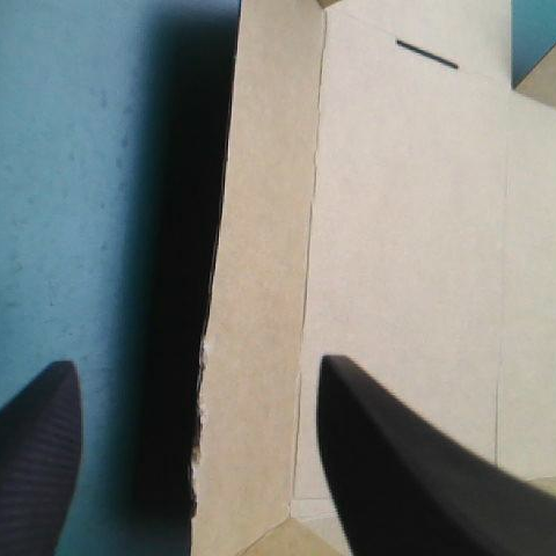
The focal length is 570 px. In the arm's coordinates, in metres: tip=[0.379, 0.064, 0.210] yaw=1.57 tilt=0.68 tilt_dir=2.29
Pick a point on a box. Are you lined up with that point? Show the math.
Box: pixel (394, 234)
Spot straight below the gripper: (29, 349)
Error right in the picture ~ 0.214 m
Error up in the picture ~ 0.051 m
Picture right, in the arm's axes = (cos(yaw), sin(yaw)) = (cos(1.57), sin(1.57)) = (0.001, 1.000)
Picture up, in the arm's axes = (-sin(yaw), cos(yaw)) = (-1.000, 0.001)
Move = error right * picture right + error up * picture up = 0.214 * (0.001, 1.000) + 0.051 * (-1.000, 0.001) = (-0.051, 0.214) m
Target = tip + move = (0.379, 0.064) + (-0.051, 0.214) = (0.328, 0.278) m
Distance to move = sqrt((-0.051)**2 + 0.214**2) = 0.220 m
Lined up (within 0.02 m)? 0.220 >= 0.02, so no
